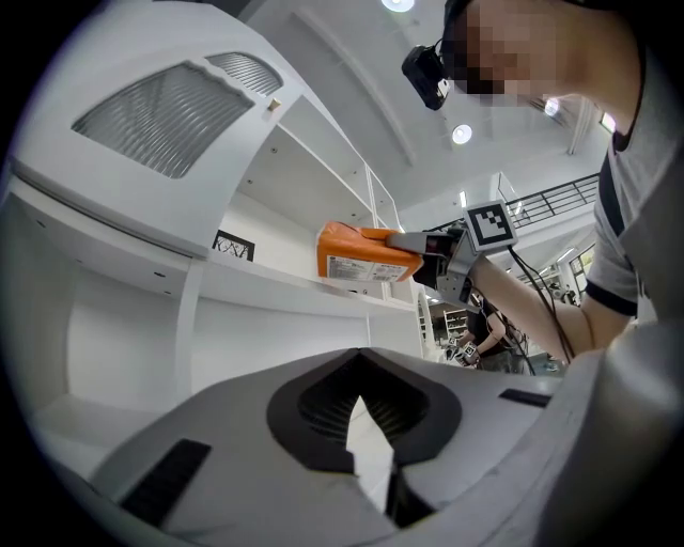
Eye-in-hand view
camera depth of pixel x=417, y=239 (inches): 8.8
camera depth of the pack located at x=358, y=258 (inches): 9.2
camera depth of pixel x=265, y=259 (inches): 17.0
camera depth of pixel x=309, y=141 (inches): 21.1
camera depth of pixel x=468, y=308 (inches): 7.8
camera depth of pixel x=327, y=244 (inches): 8.7
